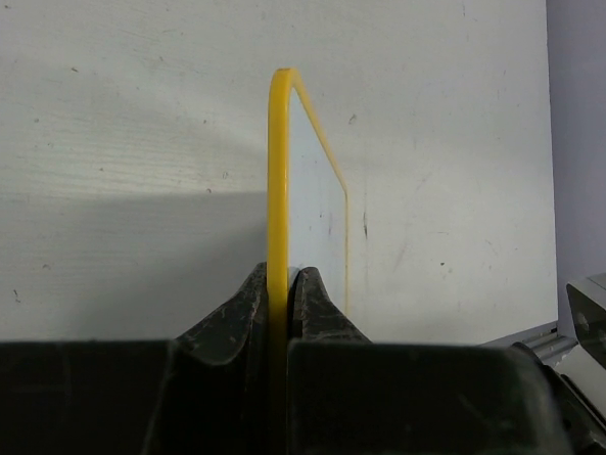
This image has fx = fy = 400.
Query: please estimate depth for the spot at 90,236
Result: Estimated at 10.6 in.
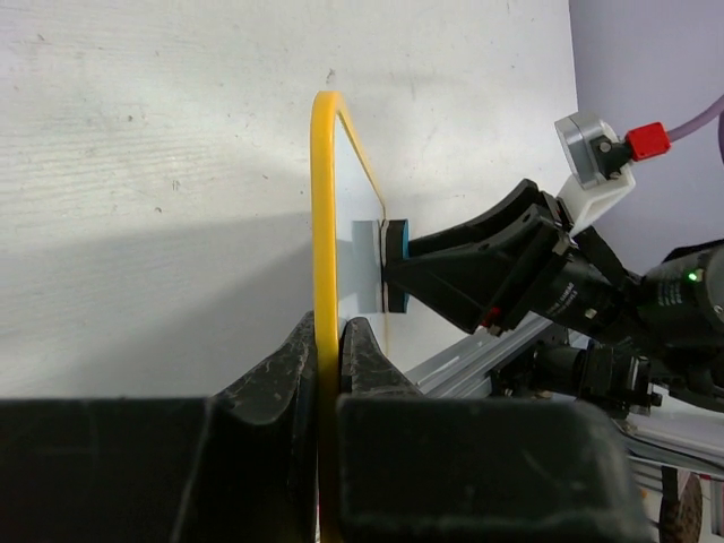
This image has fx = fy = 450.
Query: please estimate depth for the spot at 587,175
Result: Estimated at 10.5 in.
